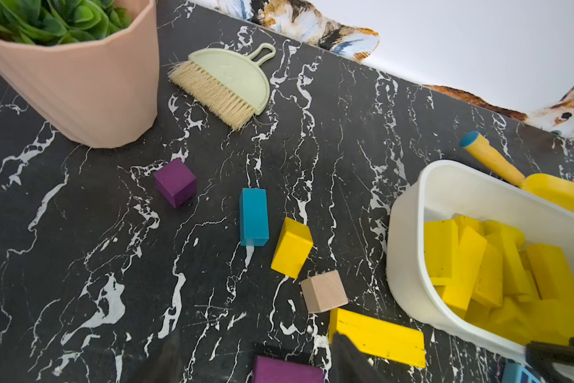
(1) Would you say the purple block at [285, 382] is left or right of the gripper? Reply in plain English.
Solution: For alignment with the purple block at [285, 382], the direction of travel is right.
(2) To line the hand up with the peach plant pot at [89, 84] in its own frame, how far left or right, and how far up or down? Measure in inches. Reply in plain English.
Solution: In gripper coordinates, pointing the fingers straight at the peach plant pot at [89, 84] calls for a shift of 4.9 in left and 3.1 in up.
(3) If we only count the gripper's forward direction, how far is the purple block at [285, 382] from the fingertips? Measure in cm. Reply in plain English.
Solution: In the pointing direction, the distance still to close between the jaws and the purple block at [285, 382] is 5.9 cm.
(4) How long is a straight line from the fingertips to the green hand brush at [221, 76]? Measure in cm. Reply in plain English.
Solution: The green hand brush at [221, 76] is located 32.1 cm from the end effector's fingertips.
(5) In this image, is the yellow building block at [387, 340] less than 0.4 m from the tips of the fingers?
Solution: yes
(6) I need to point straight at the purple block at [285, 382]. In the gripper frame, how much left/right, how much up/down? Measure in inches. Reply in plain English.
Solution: To line the gripper up with the purple block at [285, 382] in its own frame, it should move 0.9 in right and 4.9 in down.
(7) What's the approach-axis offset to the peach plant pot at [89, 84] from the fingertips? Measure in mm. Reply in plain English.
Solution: The remaining forward travel before the fingers are even with the peach plant pot at [89, 84] is 142 mm.
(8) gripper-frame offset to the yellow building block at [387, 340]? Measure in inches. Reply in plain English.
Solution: Measured from the fingertips in gripper coordinates, the yellow building block at [387, 340] lies 4.8 in right, 4.8 in down and 3.7 in forward.
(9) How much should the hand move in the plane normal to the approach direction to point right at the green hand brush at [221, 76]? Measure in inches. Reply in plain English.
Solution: In gripper coordinates, pointing the fingers straight at the green hand brush at [221, 76] calls for a shift of 1.9 in left and 3.2 in up.
